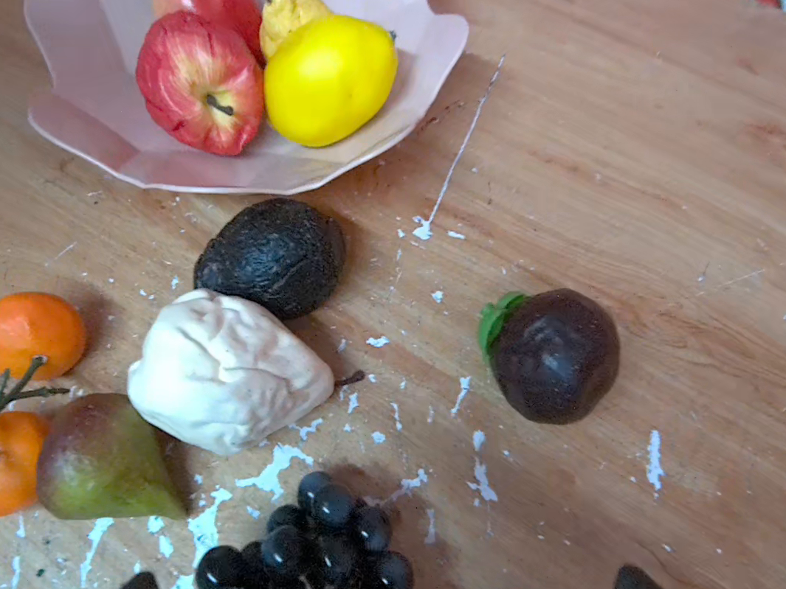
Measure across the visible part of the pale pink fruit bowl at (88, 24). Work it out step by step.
True span ≈ 25.2 cm
Edge pixels: (41, 51), (467, 33)
Span in the image = √((467 - 41)² + (51 - 33)²) = 426 px
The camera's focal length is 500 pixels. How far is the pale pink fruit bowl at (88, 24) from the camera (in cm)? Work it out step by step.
Depth = focal length × true span / span in the image = 500 × 25.2 / 426 = 29.6 cm
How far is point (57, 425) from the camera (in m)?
0.203
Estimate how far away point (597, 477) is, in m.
0.253
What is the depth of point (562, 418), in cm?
23.3
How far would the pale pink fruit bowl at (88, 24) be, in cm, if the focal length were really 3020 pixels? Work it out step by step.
Depth = focal length × true span / span in the image = 3020 × 25.2 / 426 = 178.6 cm
